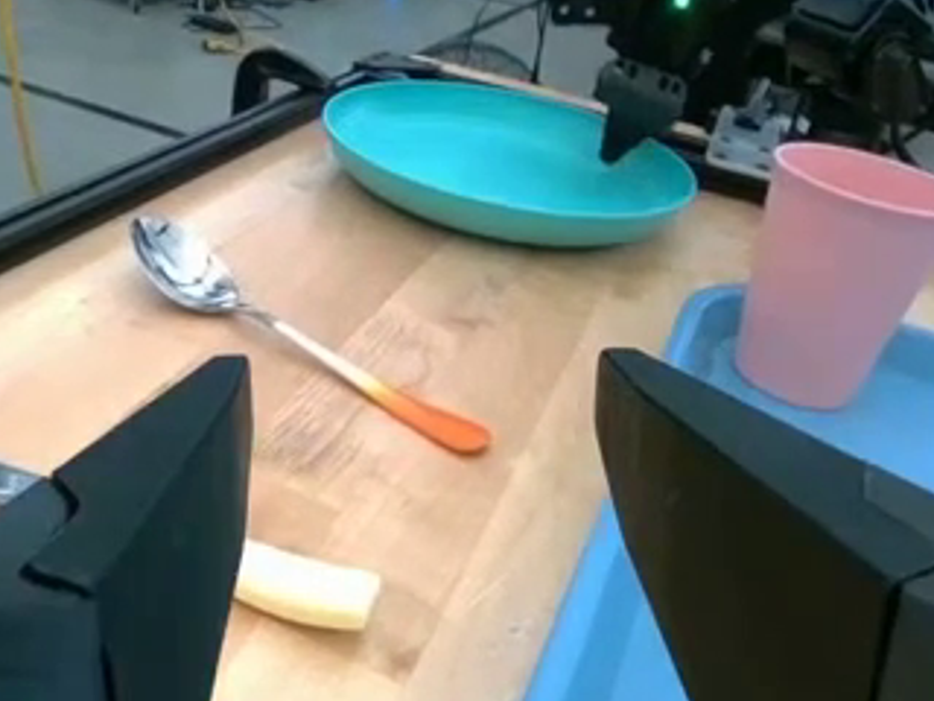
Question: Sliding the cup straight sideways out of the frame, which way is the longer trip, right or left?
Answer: left

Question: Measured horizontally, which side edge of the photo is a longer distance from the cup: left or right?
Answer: left

